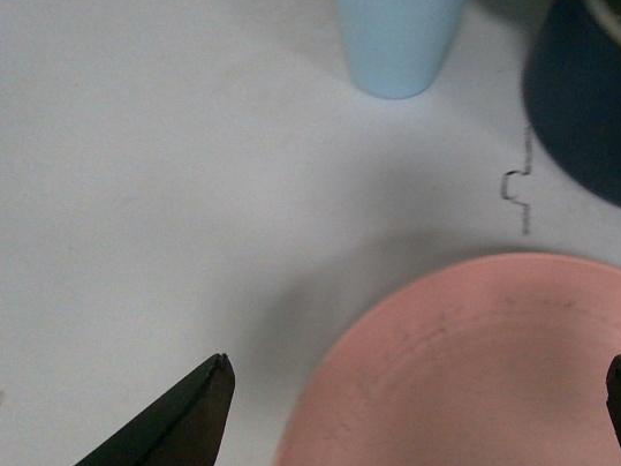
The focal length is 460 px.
To drop the pink plate seen at <454, 413> out of the shot soonest, which way should the camera pan, left or right?
left

If the pink plate seen at <454, 413> is the target, which direction of camera turn would correct the aim, right or left?
right

